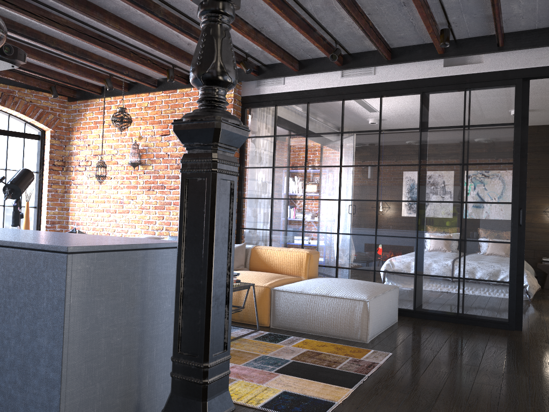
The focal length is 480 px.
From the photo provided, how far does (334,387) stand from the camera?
2.70m

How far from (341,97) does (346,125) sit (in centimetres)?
32

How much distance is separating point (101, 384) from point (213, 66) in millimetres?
1113

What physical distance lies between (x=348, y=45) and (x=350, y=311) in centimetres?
267

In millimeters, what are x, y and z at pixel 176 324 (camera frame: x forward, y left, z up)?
(1590, 327, -387)

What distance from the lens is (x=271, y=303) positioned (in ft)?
13.7

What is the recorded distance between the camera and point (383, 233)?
5044 millimetres

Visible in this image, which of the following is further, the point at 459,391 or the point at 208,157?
the point at 459,391

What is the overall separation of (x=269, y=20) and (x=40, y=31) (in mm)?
2356

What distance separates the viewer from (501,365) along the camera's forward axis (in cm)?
330

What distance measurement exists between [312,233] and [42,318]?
410cm

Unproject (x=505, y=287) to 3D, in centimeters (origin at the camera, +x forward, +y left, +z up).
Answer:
(448, -217, -74)

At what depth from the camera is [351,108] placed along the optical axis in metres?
5.26

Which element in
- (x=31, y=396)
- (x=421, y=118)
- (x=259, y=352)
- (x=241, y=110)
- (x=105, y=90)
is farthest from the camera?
(x=105, y=90)

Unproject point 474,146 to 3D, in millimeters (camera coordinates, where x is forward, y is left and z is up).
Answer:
(4653, -1960, 615)

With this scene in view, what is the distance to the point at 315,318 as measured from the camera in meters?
3.93

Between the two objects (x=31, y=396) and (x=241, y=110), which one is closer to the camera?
(x=31, y=396)

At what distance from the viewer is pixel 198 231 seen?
5.16 feet

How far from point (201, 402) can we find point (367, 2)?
3.40 metres

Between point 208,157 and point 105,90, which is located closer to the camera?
point 208,157

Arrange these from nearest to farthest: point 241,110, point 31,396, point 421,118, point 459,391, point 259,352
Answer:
point 31,396, point 459,391, point 259,352, point 421,118, point 241,110

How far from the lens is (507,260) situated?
448cm

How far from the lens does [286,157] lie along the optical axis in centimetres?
562
